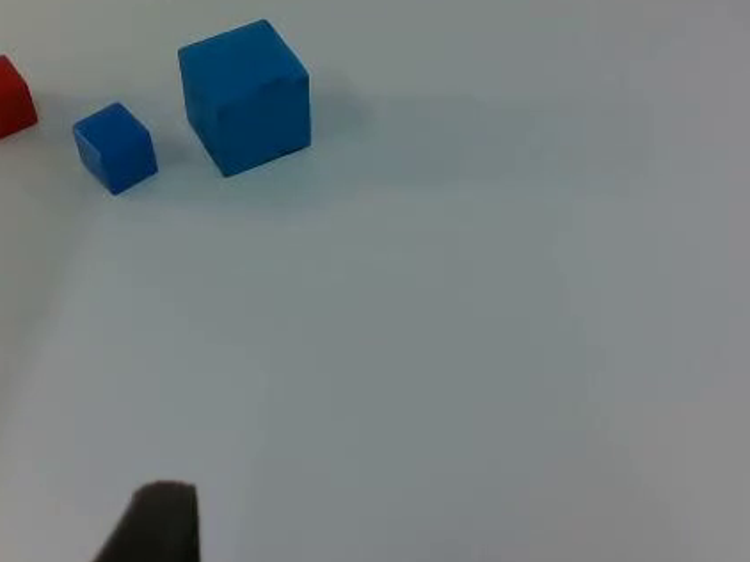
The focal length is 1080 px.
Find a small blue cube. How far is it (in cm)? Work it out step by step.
Pixel: (242, 79)
Edges: (225, 32), (270, 159)
Size in pixels = √((270 - 225)² + (159 - 32)²) = 135 px
True size ≈ 6.7 cm
Distance from the camera = focal length · true size / size in pixels = 1080 · 6.7 / 135 = 53.6 cm
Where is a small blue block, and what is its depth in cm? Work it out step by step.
Pixel: (112, 141)
Edges: (97, 111), (134, 184)
Size in pixels = √((134 - 97)² + (184 - 111)²) = 82 px
True size ≈ 4.0 cm
Distance from the camera = focal length · true size / size in pixels = 1080 · 4.0 / 82 = 52.7 cm
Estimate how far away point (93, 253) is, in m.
0.52
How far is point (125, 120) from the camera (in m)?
0.54
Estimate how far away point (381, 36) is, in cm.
61.2
